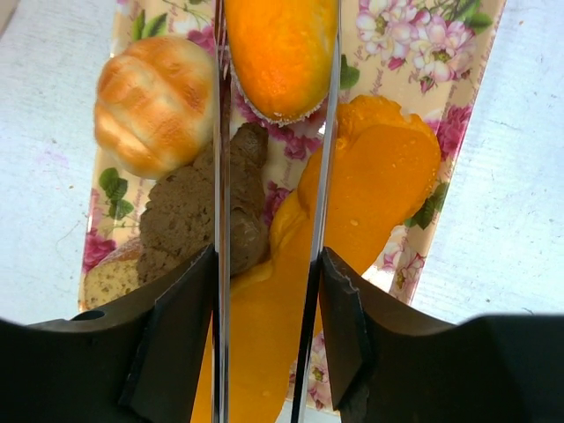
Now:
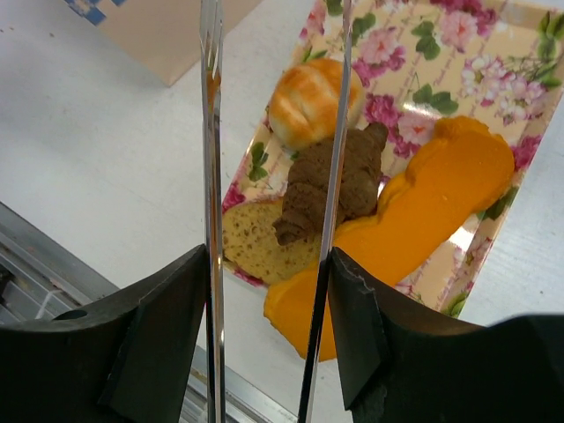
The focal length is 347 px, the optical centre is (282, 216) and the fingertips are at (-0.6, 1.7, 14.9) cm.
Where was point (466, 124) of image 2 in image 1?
[368, 113]
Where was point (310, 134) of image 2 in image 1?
[157, 163]
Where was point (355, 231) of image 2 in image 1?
[243, 294]
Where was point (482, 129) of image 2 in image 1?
[391, 115]
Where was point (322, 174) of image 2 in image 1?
[178, 231]
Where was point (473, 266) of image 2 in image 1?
[405, 291]
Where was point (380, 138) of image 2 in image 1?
[254, 151]
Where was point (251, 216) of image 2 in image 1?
[119, 277]
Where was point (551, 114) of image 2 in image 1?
[481, 71]
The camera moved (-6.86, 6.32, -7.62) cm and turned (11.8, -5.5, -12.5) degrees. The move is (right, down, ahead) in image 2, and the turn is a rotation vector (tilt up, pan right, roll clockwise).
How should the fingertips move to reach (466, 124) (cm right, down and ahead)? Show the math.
Same point in image 1: (368, 113)
Lens distortion: small
Corrected for the turn = (368, 113) rotated by (-11.8, 5.5, 12.5) degrees = (413, 209)
Shift in y = 209 − 124 = 85 px
Pixels from centre = 209 − 216 = -7 px
Depth = (focal length × move down − pixels from centre × move ahead) / shift = (347 × 6.32 − (-7) × (-7.62)) / 85 = (2193.04 − 53.34) / 85 = 2139.7 / 85 = 25.2 cm
Right of the camera ≈ 13.6 cm
Down from the camera ≈ -6.8 cm
From the fingertips = (right, down, depth) − fingertips = (13.6, -6.8, 25.2) − (-0.6, 1.7, 14.9) = (14.2, -8.5, 10.3) cm
Is that point where the fingertips would close? no
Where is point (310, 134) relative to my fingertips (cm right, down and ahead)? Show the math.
Same point in image 1: (157, 163)
Lens distortion: small
Corrected for the turn = (157, 163) rotated by (-11.8, 5.5, 12.5) degrees = (201, 214)
Shift in x = 201 − 310 = -109 px
Pixels from centre = 201 − 282 = -81 px
Depth = (focal length × move right − pixels from centre × move ahead) / shift = (347 × (-6.86) − (-81) × (-7.62)) / (-109) = (-2380.42 − 617.22) / (-109) = -2997.64 / (-109) = 27.5 cm
Right of the camera = (x − centre x) × depth / focal length = (310 − 282) × 27.5 / 347 = 2.2 cm
Down from the camera = (y − centre y) × depth / focal length = (134 − 216) × 27.5 / 347 = -6.5 cm
From the fingertips = (right, down, depth) − fingertips = (2.2, -6.5, 27.5) − (-0.6, 1.7, 14.9) = (2.8, -8.2, 12.6) cm
Is that point where the fingertips would close? no
